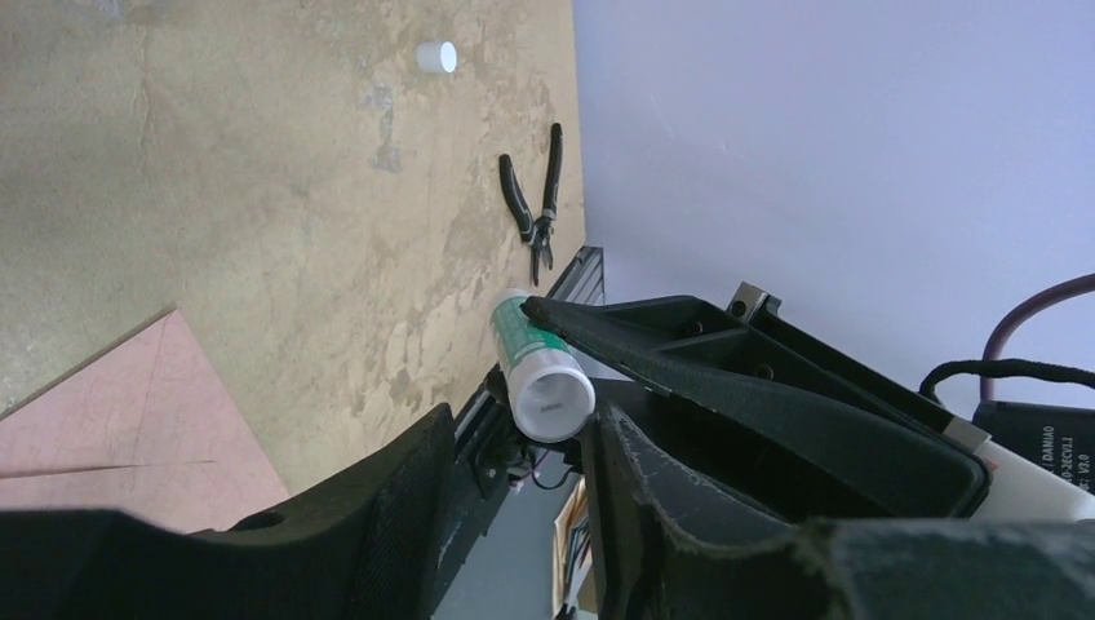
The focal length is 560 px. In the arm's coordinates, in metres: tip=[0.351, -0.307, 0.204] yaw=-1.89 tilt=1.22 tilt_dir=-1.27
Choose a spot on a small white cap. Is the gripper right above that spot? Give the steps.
Small white cap: pixel (435, 52)
Where the gripper would land: (96, 319)
Gap right in the image ≈ 0.219 m
Gap up in the image ≈ 0.134 m
Image right, in the arm's axes = (cos(yaw), sin(yaw)) = (cos(-1.89), sin(-1.89)) = (-0.314, -0.949)
Image up, in the arm's axes = (-sin(yaw), cos(yaw)) = (0.949, -0.314)
Move = gap right × image right + gap up × image up = 0.219 × (-0.314, -0.949) + 0.134 × (0.949, -0.314) = (0.058, -0.250) m
Goal = tip + move = (0.351, -0.307) + (0.058, -0.250) = (0.409, -0.557) m
Length of the move = √(0.058² + (-0.250)²) = 0.257 m
Lined up (within 0.02 m)? 0.257 ≥ 0.02, so no
